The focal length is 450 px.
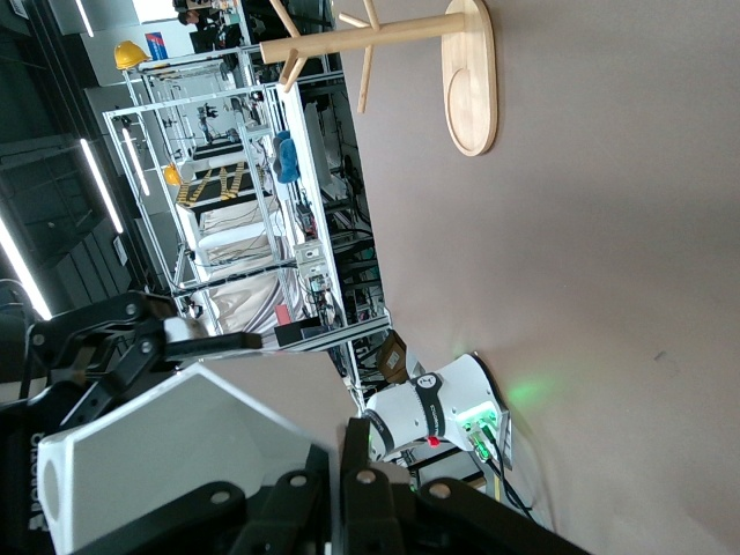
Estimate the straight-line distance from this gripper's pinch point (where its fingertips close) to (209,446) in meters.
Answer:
0.05

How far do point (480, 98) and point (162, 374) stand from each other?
1.799ft

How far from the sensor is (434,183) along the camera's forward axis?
0.87 m

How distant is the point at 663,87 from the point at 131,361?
44.5cm

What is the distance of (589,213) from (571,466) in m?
0.40

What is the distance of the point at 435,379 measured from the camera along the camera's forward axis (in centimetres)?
86.2

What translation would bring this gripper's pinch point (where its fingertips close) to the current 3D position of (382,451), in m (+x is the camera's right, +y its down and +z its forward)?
(0.027, 0.252, 0.644)

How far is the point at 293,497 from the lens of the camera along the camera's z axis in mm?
109

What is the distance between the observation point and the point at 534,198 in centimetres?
58.1

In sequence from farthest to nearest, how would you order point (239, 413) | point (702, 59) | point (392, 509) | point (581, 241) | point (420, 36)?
point (420, 36)
point (581, 241)
point (702, 59)
point (239, 413)
point (392, 509)

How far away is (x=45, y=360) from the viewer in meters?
0.23

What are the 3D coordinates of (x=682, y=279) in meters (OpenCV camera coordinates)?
(0.282, 0.000, 0.403)

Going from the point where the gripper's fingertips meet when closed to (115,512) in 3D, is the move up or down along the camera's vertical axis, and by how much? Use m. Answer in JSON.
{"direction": "down", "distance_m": 0.019}

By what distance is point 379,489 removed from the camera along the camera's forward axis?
0.367 feet

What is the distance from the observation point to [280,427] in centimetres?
18.2

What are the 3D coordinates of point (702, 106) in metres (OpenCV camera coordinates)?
(0.258, -0.135, 0.347)

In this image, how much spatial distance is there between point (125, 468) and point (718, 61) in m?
0.45

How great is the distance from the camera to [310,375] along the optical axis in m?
0.18

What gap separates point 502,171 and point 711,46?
31.4cm

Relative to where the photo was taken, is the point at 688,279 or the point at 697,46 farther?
the point at 688,279

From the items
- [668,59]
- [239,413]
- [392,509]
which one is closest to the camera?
[392,509]

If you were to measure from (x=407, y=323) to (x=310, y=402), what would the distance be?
1184 millimetres

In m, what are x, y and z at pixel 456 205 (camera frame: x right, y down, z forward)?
(0.149, -0.133, 0.805)

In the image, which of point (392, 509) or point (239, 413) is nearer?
point (392, 509)

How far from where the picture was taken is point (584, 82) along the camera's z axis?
17.80 inches

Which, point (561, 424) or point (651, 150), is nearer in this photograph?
point (651, 150)

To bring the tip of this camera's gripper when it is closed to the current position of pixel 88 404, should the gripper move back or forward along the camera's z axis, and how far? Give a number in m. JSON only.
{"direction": "forward", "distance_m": 0.058}
